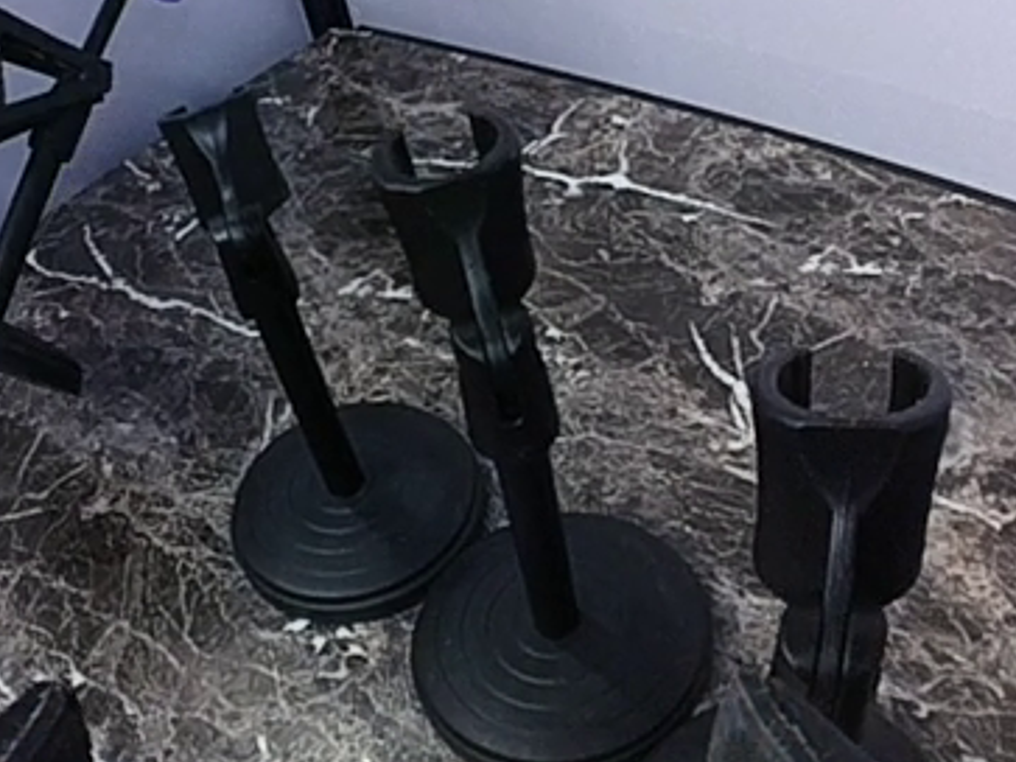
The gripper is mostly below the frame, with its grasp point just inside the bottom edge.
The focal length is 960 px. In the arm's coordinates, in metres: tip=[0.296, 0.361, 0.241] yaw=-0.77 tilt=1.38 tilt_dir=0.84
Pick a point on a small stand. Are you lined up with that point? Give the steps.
Small stand: pixel (561, 654)
Going straight down, the gripper lands: below the picture
Error right in the picture ≈ 0.012 m
Error up in the picture ≈ 0.124 m
Picture right, in the arm's axes = (cos(yaw), sin(yaw)) = (cos(-0.77), sin(-0.77)) = (0.718, -0.696)
Picture up, in the arm's axes = (-sin(yaw), cos(yaw)) = (0.696, 0.718)
Move = error right × picture right + error up × picture up = 0.012 × (0.718, -0.696) + 0.124 × (0.696, 0.718) = (0.095, 0.081) m
Target = tip + move = (0.296, 0.361) + (0.095, 0.081) = (0.391, 0.442) m
Length of the move = √(0.095² + 0.081²) = 0.125 m
Lined up (within 0.02 m)? 0.125 ≥ 0.02, so no
